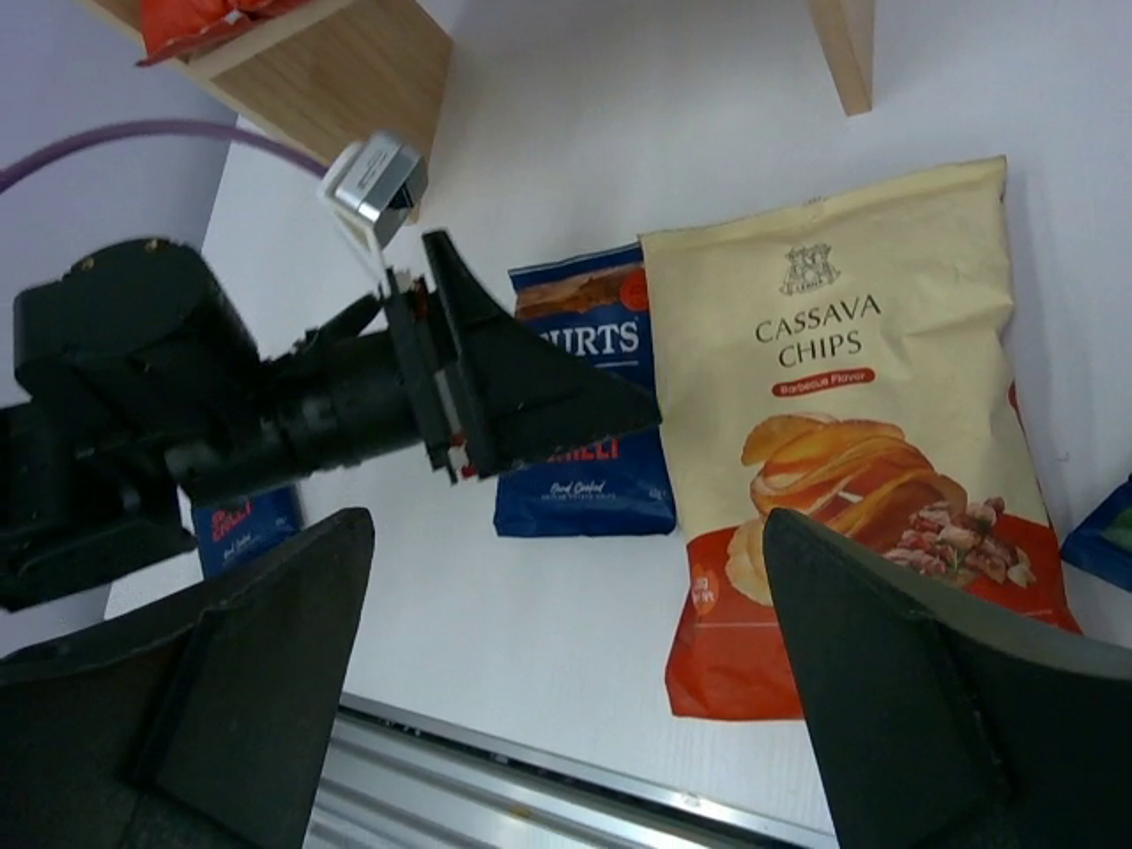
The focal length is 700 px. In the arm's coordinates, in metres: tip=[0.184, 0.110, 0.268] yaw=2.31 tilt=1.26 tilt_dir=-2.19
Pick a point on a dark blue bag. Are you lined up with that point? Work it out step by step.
Dark blue bag: pixel (1099, 547)
Where the gripper would land if it went straight down: (845, 603)
Error right in the picture ~ 0.110 m
Error up in the picture ~ 0.017 m
Picture right, in the arm's axes = (cos(yaw), sin(yaw)) = (cos(2.31), sin(2.31)) = (-0.674, 0.739)
Picture up, in the arm's axes = (-sin(yaw), cos(yaw)) = (-0.739, -0.674)
Move = error right * picture right + error up * picture up = 0.110 * (-0.674, 0.739) + 0.017 * (-0.739, -0.674) = (-0.087, 0.070) m
Goal = tip + move = (0.184, 0.110) + (-0.087, 0.070) = (0.097, 0.180) m
Length of the move = sqrt((-0.087)**2 + 0.070**2) = 0.112 m
Lined up (within 0.02 m)? 0.112 >= 0.02, so no
